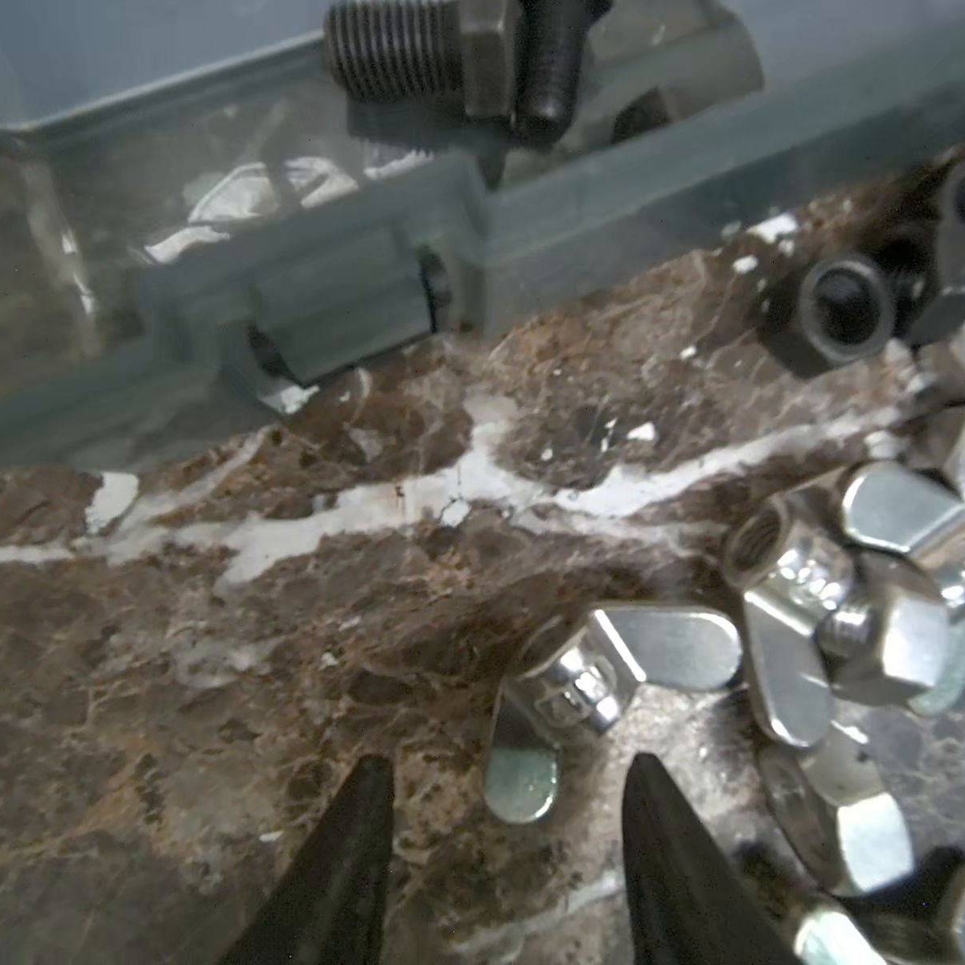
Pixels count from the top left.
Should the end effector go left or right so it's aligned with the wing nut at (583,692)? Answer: right
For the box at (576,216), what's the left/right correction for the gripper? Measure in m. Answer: right by 0.009
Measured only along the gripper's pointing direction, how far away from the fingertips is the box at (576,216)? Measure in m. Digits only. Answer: 0.010
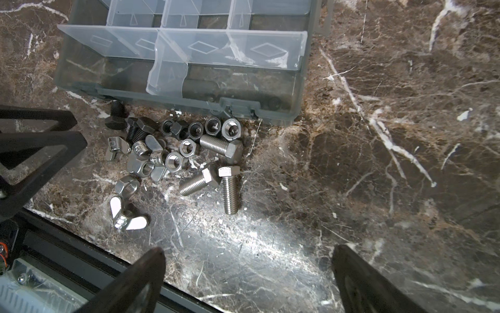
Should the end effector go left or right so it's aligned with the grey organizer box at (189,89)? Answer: left
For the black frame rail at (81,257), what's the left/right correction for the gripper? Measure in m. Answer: left by 0.230
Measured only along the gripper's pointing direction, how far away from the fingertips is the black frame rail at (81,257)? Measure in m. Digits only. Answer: 0.097
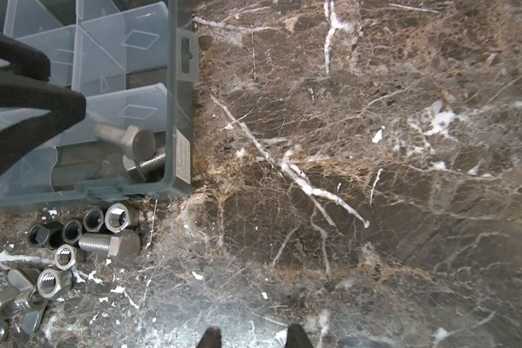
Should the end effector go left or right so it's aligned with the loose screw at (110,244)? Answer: left
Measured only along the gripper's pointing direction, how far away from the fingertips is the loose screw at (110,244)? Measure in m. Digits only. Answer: 0.095
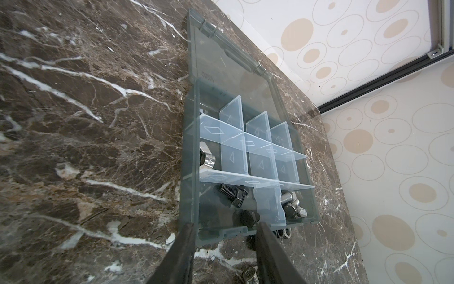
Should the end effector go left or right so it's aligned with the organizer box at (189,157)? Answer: left
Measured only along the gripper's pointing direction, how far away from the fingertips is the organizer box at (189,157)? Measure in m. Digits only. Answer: 0.103
